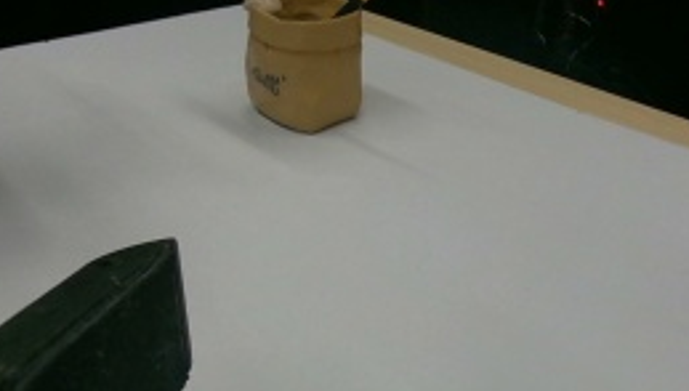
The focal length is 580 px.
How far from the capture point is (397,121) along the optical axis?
1.382ft

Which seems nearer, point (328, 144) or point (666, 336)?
point (666, 336)

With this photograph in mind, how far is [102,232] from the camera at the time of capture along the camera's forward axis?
0.32 meters

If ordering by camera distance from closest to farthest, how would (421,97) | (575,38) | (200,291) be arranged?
(200,291)
(421,97)
(575,38)

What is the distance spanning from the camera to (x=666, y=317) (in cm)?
24.5

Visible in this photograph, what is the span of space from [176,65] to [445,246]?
0.32 metres

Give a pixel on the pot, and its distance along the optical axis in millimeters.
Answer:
[304,59], 376 millimeters

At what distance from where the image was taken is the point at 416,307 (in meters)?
0.26

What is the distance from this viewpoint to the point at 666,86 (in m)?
1.75

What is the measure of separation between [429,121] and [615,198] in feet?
0.48

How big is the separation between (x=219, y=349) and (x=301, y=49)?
20.3cm

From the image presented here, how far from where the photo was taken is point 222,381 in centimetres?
23.0

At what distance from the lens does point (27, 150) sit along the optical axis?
390mm

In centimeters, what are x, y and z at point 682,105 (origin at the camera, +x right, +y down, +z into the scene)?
(106.6, -28.8, 171.9)

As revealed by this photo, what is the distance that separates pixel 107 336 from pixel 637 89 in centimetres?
207.0

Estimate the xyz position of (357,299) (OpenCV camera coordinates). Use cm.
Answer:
(0.7, 4.8, 26.6)

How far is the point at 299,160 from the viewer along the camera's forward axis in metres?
0.37

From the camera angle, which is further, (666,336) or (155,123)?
(155,123)
